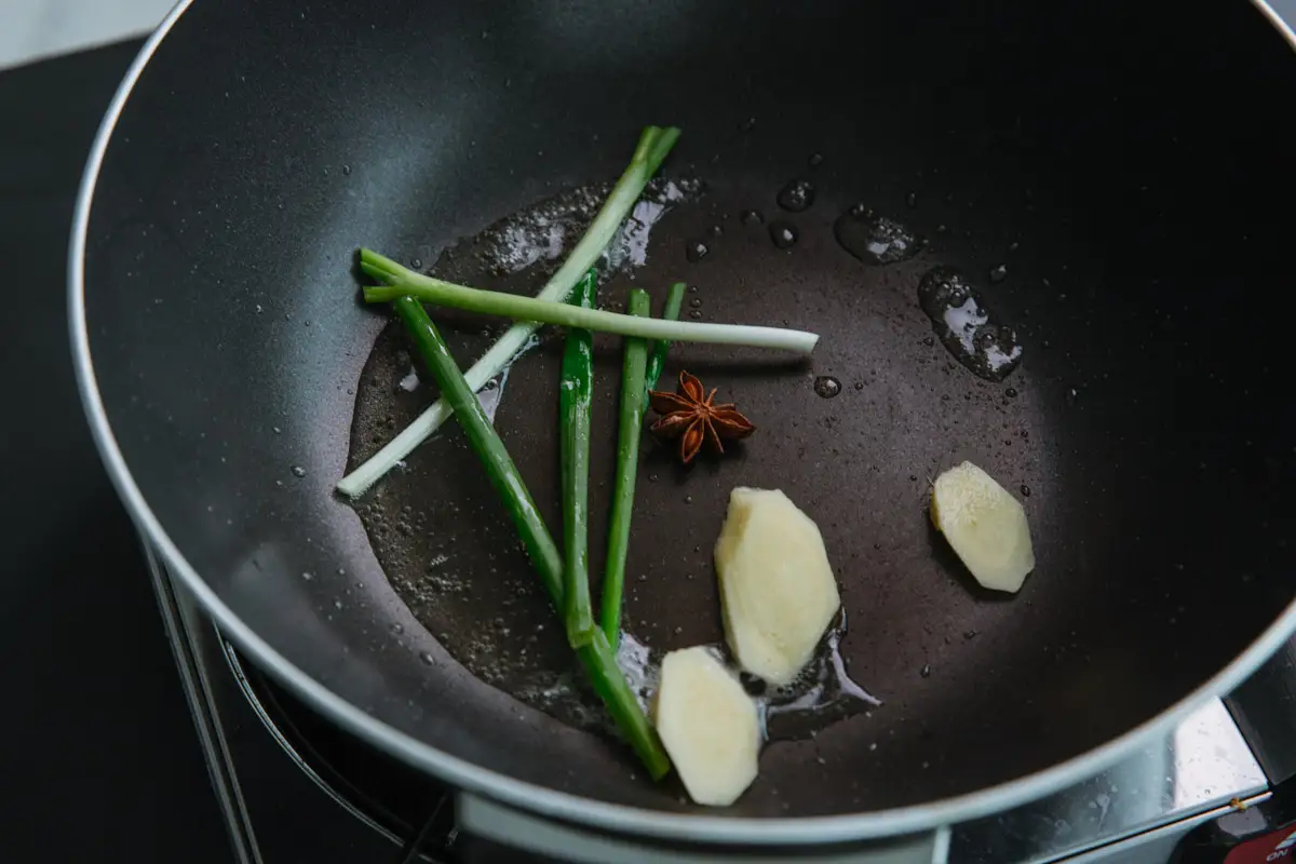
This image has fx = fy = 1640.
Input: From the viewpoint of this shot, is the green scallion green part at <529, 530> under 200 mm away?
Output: nope
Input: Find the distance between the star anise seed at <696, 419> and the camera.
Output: approximately 424 mm
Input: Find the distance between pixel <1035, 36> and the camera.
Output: approximately 447 mm
